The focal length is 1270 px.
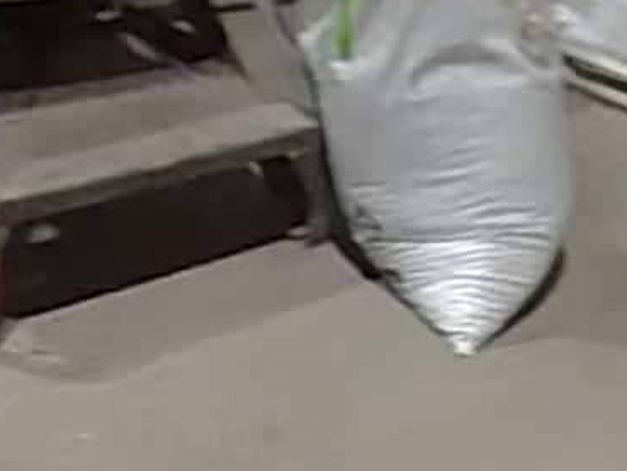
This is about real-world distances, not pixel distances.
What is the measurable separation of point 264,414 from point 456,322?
0.345 m

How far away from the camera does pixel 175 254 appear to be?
213.5cm

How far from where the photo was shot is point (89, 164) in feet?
5.655

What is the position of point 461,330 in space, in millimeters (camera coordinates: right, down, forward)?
(210, 135, 1800)

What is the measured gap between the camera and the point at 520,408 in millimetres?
1646

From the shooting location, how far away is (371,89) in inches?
66.73

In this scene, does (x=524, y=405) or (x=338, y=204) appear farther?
(x=338, y=204)

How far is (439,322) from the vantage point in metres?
1.823

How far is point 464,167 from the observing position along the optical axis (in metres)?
1.742

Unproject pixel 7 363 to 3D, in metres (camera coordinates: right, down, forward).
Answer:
(-0.400, 0.168, 1.741)

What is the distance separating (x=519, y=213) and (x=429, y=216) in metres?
0.127

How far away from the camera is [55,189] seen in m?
1.678

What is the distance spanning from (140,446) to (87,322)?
29.1cm

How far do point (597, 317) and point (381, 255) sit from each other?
32.6cm

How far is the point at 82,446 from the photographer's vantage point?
1556 mm

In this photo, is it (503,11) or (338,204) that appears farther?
(338,204)

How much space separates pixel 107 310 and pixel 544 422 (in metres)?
0.625

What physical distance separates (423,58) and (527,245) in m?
0.313

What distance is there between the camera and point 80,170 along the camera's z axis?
1.719m

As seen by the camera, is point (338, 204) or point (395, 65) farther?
point (338, 204)

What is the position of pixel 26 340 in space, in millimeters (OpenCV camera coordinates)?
(-387, 143, 1793)
